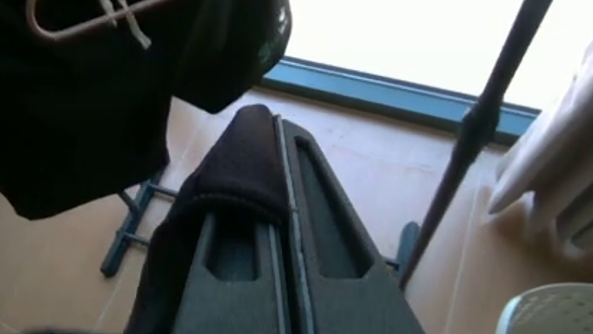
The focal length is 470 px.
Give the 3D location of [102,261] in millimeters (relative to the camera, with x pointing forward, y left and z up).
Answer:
(1236, 541, -264)

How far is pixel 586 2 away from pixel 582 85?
47.2 centimetres

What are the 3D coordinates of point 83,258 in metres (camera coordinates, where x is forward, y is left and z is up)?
(1.241, 0.599, -0.259)

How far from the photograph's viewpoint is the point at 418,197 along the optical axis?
1.26 metres

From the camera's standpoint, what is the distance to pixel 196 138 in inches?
53.86

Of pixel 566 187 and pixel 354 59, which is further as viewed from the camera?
pixel 354 59

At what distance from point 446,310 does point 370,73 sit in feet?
2.27

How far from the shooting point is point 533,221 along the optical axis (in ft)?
3.93

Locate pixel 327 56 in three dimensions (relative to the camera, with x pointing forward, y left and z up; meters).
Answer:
(1.469, -0.093, 0.348)

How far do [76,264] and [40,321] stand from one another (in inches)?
6.82

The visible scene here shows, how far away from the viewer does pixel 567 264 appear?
1.20 metres

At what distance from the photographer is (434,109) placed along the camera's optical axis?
53.09 inches

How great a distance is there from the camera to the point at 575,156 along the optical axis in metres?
0.97

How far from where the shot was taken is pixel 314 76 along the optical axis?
1.42 m

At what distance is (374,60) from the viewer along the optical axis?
1.45 meters

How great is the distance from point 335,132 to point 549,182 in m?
0.53

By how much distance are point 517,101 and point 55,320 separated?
1.40 meters

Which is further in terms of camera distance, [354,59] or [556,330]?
[354,59]

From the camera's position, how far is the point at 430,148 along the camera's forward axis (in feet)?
4.33

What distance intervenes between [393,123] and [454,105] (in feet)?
0.58
